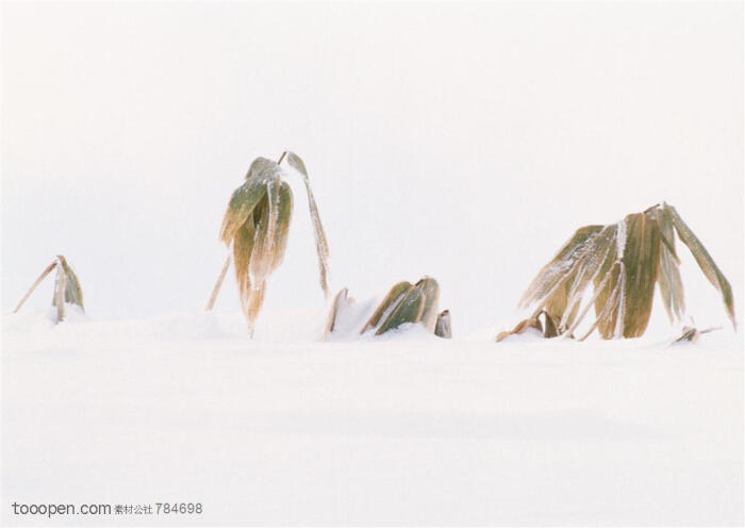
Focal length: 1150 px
<question>Longest visible extent of the drooping leaf at x=315, y=221? Give it in feet.</question>
<answer>0.7 feet.</answer>
<question>How long is the clump of leaves at x=618, y=277 from one end to the other? Give it in feet.</question>
<answer>1.1 feet.</answer>
<question>Calculate the distance from the clump of leaves at x=618, y=277 to the drooping leaf at x=315, y=221. Give it in feet.</question>
<answer>1.5 feet.</answer>
